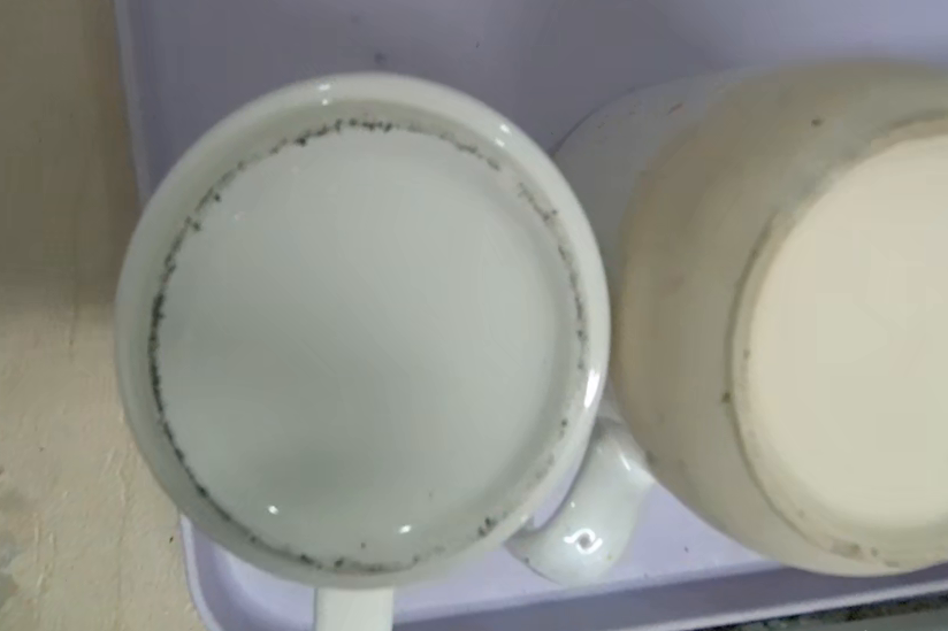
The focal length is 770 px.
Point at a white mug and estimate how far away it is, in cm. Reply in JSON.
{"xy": [360, 322], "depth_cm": 12.3}
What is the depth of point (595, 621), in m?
0.218
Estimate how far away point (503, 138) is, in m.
0.125
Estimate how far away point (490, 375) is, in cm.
12.8
